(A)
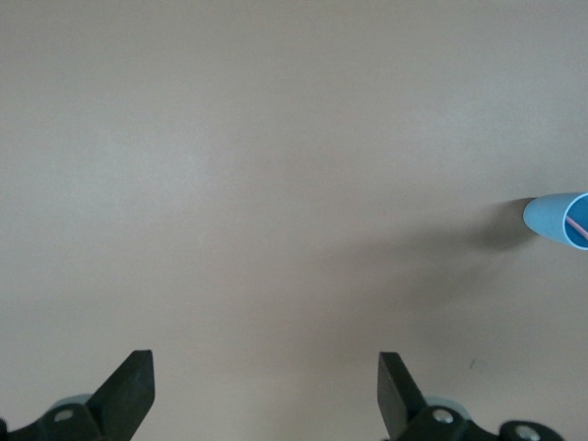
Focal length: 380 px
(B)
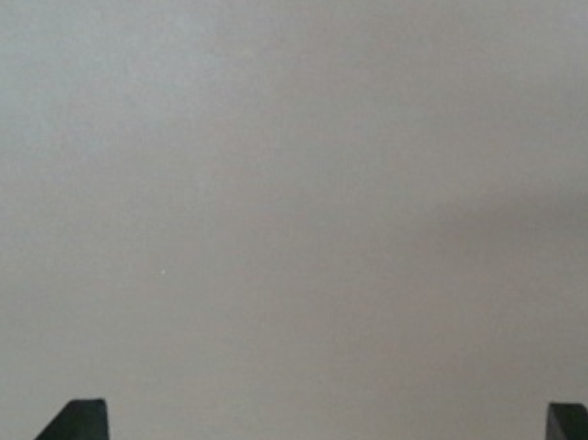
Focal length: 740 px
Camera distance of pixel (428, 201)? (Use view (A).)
Roughly 23.6 in from the viewpoint.

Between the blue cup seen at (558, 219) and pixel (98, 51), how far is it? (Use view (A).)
About 27.3 in.

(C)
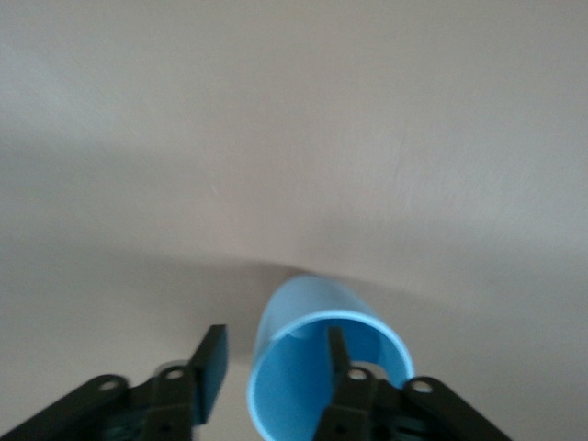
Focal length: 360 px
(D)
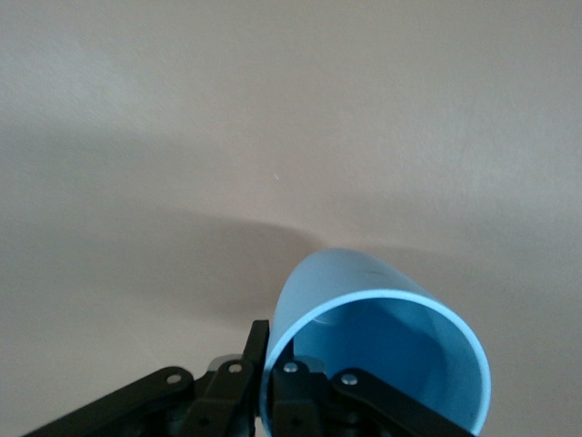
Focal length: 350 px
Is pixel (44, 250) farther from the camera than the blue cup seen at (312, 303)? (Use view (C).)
yes

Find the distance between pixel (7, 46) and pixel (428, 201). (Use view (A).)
My estimate is 26.4 in.

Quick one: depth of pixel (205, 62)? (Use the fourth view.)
I'd estimate 8.8 in.

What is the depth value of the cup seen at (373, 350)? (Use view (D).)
Approximately 7.8 in.

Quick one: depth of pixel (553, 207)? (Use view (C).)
Looks like 10.4 in.

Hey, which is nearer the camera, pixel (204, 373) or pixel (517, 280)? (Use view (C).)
That would be pixel (204, 373).

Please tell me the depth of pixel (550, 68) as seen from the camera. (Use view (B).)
Looks like 22.1 in.

